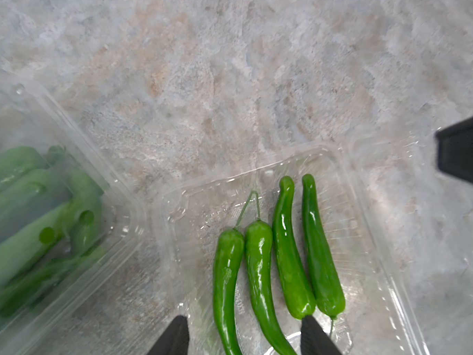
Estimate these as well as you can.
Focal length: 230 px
If this photo were printed on thin paper and viewed from the back against a light, which side would the container near x=5, y=116 be on, right or left? Answer in JSON. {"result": "right"}
Because of the curved green pepper near x=327, y=287, which side of the frame is the safe lane, left or right? Answer in JSON. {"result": "left"}
